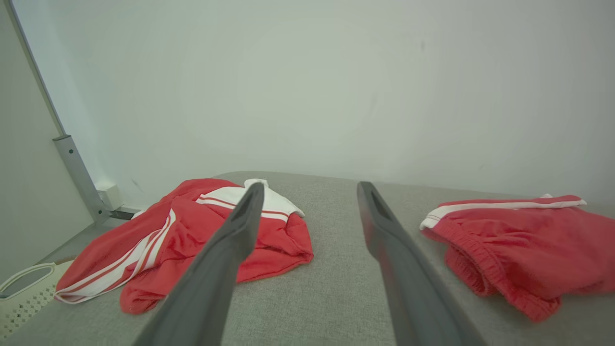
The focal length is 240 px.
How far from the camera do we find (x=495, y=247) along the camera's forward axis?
0.211 metres

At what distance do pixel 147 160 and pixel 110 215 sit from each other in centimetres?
26.9

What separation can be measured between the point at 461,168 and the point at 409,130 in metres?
0.154

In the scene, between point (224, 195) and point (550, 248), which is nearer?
point (550, 248)

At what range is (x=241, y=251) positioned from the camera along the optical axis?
78 millimetres

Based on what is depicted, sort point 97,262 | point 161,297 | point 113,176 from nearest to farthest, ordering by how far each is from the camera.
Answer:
point 161,297
point 97,262
point 113,176

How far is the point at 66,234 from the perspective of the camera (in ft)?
2.212

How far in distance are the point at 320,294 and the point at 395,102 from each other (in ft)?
1.454

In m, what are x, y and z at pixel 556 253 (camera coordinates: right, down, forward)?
(0.221, 0.063, 0.198)

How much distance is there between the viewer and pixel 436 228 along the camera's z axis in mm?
255

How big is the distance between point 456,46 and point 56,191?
3.563ft

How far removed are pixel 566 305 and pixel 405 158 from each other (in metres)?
0.395

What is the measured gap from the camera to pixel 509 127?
0.482 m

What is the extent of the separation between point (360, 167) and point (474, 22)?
0.362 meters

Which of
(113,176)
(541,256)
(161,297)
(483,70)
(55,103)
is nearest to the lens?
(541,256)

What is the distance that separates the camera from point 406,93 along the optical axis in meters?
0.498

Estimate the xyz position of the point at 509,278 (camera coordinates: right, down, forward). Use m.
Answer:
(0.177, 0.083, 0.200)

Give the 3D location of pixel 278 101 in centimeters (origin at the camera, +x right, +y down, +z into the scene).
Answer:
(-7.3, -20.1, 56.2)

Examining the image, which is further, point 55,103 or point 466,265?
point 55,103

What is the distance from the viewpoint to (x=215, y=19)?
20.20 inches

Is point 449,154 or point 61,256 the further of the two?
point 61,256

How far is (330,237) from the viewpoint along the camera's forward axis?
288 mm

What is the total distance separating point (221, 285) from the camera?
2.51 inches
